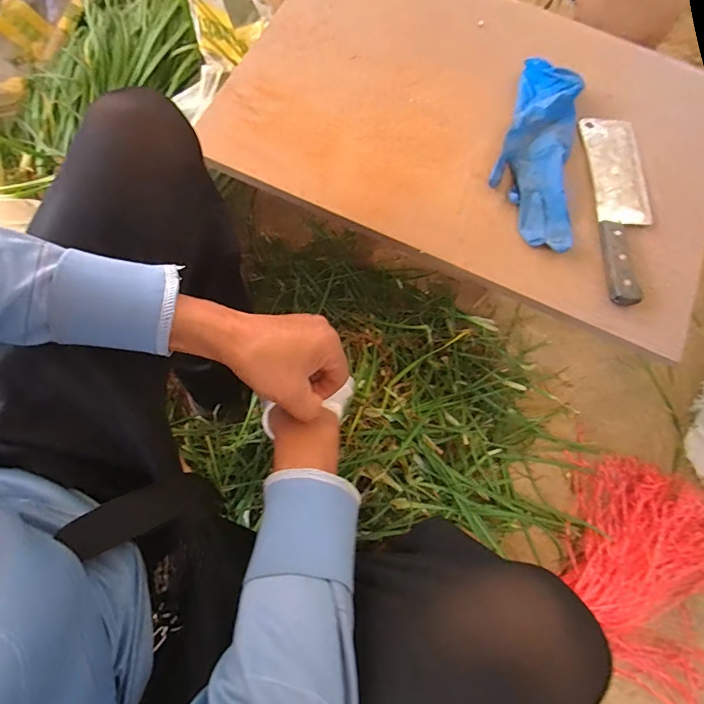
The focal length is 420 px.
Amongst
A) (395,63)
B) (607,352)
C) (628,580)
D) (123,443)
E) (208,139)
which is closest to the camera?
(123,443)

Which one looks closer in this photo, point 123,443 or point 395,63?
point 123,443

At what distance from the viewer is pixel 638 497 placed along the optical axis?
0.688 metres

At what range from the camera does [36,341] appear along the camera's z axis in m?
0.289

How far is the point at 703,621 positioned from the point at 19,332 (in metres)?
0.966

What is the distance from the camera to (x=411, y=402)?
1.964ft

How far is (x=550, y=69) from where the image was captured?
50.7cm

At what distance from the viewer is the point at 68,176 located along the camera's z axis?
322 mm

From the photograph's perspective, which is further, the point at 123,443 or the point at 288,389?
the point at 123,443

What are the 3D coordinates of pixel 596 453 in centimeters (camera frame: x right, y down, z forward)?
(42.0, 17.4, 72.2)

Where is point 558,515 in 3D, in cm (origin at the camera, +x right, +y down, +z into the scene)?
(33.6, 26.6, 68.4)

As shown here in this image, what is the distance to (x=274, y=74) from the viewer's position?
528 mm

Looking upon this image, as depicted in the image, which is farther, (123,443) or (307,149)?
(307,149)

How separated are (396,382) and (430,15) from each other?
0.501 metres

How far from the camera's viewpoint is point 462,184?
0.493 m

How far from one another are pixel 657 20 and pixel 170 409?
961 millimetres

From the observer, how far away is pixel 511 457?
2.269ft

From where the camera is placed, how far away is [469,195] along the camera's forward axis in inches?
19.30

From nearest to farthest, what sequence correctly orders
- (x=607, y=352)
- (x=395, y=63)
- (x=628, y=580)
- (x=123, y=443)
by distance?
(x=123, y=443), (x=395, y=63), (x=628, y=580), (x=607, y=352)

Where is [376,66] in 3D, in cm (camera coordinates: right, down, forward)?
(3.1, -36.4, 53.7)

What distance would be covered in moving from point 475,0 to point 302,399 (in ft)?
2.020

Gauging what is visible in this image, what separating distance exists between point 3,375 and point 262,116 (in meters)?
0.386

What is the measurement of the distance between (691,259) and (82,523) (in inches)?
25.71
